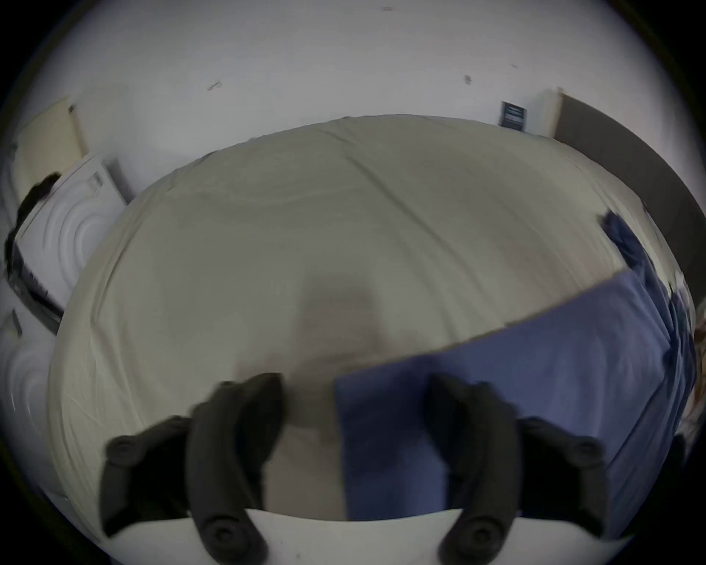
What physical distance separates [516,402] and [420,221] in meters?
0.154

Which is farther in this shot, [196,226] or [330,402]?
[196,226]

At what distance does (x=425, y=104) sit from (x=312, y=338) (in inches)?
37.47

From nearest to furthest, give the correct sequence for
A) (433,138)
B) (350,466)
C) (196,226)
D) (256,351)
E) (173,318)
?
(350,466)
(256,351)
(173,318)
(196,226)
(433,138)

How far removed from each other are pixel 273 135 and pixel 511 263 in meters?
0.648

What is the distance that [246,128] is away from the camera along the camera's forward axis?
1.948 feet

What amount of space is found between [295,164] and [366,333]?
0.929 ft

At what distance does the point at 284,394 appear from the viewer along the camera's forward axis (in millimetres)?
99

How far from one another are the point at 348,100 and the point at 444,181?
2.234 ft

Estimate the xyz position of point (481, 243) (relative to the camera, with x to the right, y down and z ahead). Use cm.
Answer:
(10.5, -3.3, 14.9)

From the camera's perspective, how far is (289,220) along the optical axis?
188 mm

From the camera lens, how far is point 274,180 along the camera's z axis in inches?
9.99

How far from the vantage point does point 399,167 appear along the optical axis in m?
0.239

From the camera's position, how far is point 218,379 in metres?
0.105

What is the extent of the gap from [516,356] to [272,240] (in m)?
0.202

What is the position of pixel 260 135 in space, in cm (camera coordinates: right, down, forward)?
(-35.9, -56.9, 62.4)

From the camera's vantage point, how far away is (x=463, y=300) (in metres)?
0.121

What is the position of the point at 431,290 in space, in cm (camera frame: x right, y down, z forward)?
(5.1, 0.4, 12.9)

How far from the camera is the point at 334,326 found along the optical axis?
0.121 metres

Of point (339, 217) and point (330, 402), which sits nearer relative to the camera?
point (330, 402)

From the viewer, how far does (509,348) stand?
0.098 metres

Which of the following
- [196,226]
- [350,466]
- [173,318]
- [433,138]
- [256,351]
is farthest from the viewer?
[433,138]

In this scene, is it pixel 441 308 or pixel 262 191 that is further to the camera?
pixel 262 191
